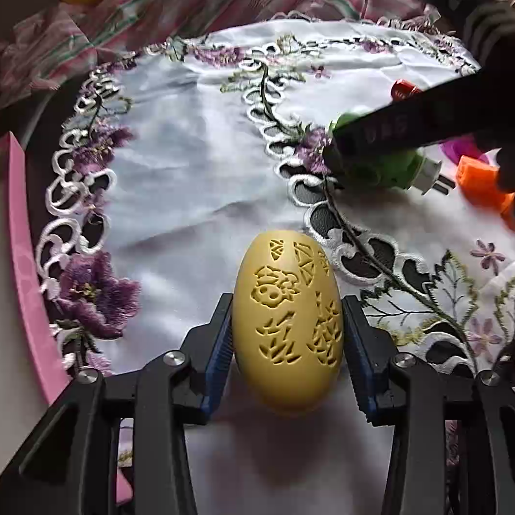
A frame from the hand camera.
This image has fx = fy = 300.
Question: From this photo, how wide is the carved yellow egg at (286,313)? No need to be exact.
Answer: 4 cm

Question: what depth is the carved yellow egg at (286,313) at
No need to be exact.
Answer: 10 cm

